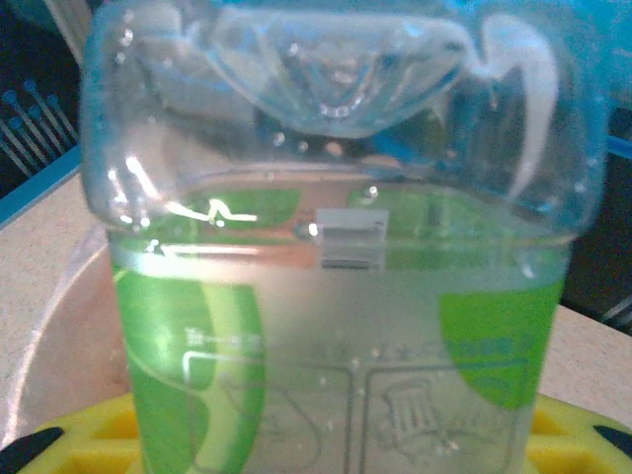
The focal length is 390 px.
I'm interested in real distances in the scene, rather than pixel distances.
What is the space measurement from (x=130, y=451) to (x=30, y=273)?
664mm

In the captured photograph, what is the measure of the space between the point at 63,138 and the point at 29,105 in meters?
0.086

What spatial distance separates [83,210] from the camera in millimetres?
651

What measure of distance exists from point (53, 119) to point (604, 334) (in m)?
0.966

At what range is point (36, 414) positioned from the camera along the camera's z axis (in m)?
0.202

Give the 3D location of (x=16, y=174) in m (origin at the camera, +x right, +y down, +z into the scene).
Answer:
(-0.540, -0.120, 0.685)

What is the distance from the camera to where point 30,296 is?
558mm

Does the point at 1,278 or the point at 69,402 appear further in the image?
the point at 1,278

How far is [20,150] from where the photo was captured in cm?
67.5

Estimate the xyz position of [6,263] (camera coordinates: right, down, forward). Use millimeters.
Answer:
(-481, 34, 591)

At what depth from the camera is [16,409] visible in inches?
7.63

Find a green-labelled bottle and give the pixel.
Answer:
(336, 316)

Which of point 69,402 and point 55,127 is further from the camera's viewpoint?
point 55,127

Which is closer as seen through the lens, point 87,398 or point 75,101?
point 87,398

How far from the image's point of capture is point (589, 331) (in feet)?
1.743

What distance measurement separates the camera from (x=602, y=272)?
0.485 meters

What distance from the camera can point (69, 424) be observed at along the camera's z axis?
64 millimetres

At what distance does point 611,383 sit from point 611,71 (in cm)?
38.5
